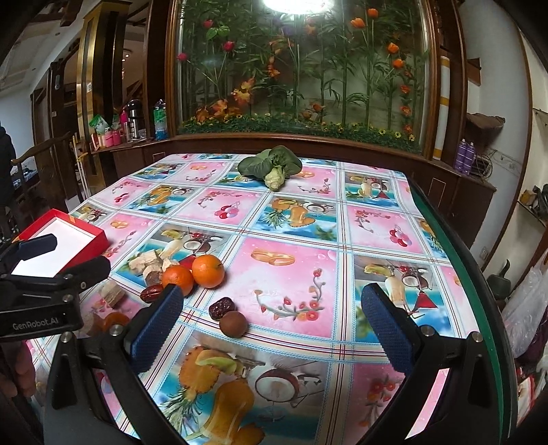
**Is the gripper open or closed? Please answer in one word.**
Open

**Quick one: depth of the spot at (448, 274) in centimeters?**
20.9

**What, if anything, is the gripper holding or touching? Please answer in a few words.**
Nothing at all

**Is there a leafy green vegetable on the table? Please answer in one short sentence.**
Yes, there is a leafy green vegetable on the table.

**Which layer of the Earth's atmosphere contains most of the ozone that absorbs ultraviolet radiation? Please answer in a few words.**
The stratosphere

